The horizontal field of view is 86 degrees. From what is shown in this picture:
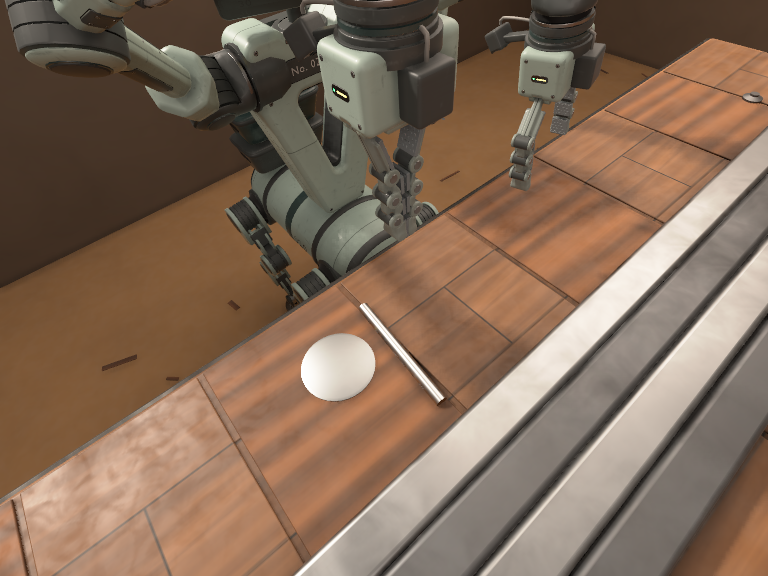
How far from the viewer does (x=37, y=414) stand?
1.427m

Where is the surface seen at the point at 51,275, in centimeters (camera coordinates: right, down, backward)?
(-147.6, -5.5, -183.6)

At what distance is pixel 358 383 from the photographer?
0.534 metres

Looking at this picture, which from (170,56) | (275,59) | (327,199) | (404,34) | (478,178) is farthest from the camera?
(478,178)

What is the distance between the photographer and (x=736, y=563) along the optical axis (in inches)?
15.52

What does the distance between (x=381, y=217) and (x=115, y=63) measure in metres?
0.291

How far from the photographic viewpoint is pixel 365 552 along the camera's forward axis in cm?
38.7

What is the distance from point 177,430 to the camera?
0.517 meters

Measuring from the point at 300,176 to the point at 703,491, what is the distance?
856 mm

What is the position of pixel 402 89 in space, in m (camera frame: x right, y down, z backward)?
(0.012, -0.124, -0.259)

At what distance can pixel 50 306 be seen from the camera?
1.725m

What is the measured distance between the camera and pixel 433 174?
2071 millimetres

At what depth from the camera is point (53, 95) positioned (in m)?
1.544

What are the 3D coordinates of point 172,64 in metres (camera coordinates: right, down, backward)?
(-0.282, -0.298, -0.551)

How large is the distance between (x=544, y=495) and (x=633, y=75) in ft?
9.564

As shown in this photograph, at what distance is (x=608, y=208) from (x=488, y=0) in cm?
257.5

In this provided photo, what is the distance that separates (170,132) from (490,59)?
2082 mm

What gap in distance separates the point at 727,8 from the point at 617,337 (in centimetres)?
267.9

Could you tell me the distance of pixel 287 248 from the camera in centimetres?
182.9

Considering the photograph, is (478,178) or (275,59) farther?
(478,178)

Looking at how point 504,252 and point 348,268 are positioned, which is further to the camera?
point 348,268

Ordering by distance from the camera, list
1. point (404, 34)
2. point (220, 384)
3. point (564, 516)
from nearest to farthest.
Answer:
point (404, 34)
point (564, 516)
point (220, 384)

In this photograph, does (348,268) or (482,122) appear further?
(482,122)
